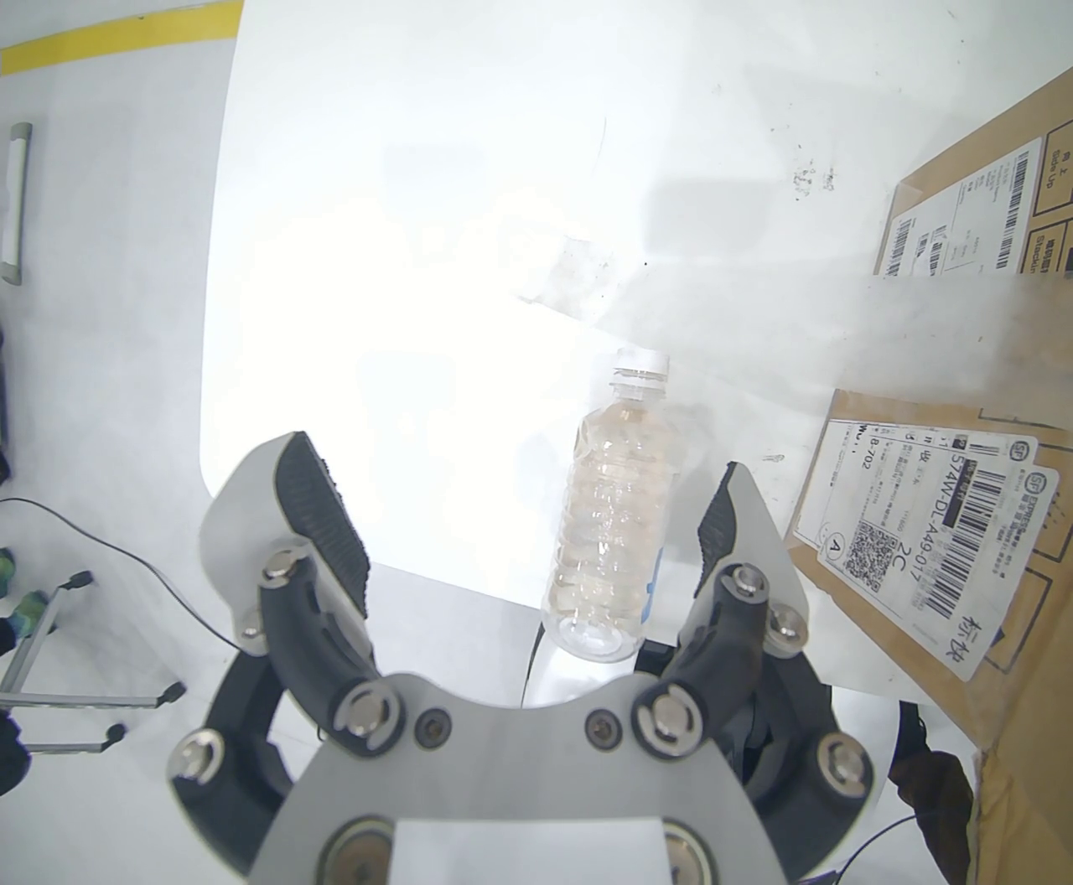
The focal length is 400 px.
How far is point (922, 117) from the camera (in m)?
0.203
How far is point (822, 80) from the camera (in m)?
0.210
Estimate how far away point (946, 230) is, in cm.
16.8
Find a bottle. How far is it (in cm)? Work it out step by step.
Position in the image: (618, 520)
Edge pixels: (581, 659), (652, 351)
Size in the image = √((652 − 581)² + (659 − 351)²) = 316 px
Actual size ≈ 18.0 cm
Depth = focal length × actual size ÷ size in the image = 400 × 18.0 ÷ 316 = 22.8 cm
